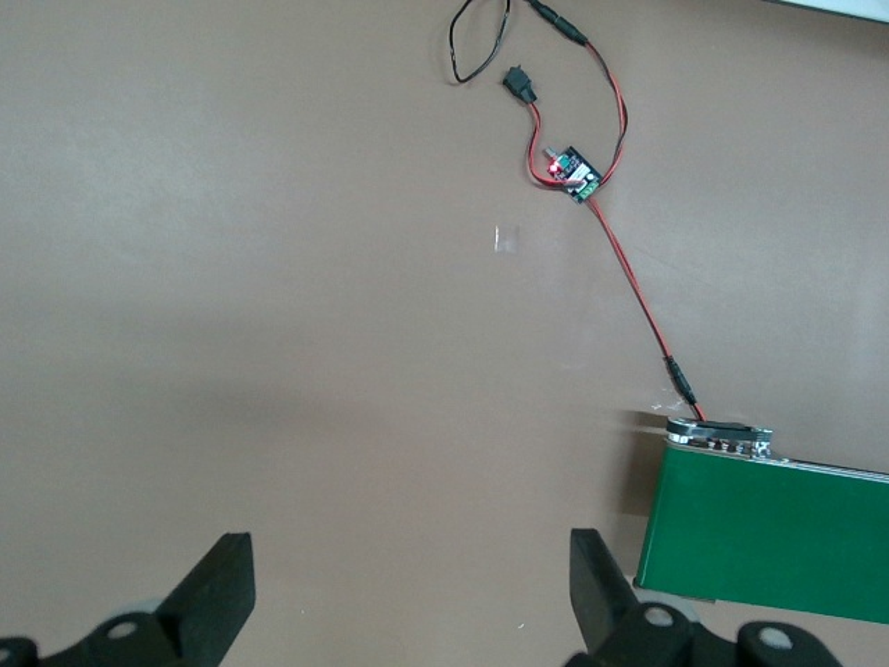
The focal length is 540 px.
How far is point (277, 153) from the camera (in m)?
0.551
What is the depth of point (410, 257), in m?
0.566
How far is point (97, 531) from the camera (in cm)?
59.2
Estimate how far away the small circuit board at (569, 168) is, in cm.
55.8
